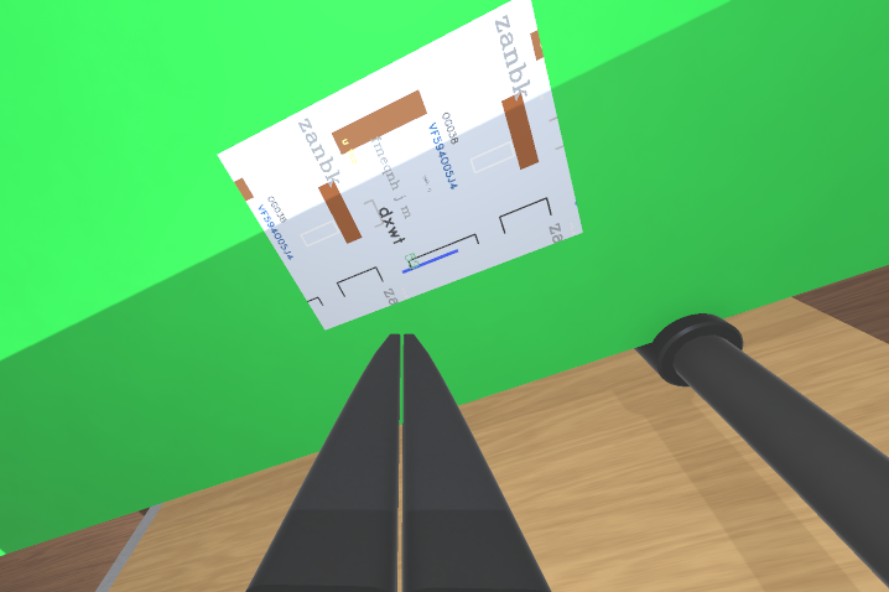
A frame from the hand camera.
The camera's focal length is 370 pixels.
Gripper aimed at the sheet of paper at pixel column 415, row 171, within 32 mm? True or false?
true
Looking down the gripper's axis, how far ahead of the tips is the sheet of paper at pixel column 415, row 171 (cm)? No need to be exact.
27 cm.
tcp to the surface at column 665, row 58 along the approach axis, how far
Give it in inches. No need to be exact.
The surface at column 665, row 58: 11 in.
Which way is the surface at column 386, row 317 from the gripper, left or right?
It's left for the surface at column 386, row 317.
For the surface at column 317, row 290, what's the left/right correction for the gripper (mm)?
For the surface at column 317, row 290: 94 mm to the left.
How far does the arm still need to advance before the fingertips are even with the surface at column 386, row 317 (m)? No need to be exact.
0.27 m along the approach axis.
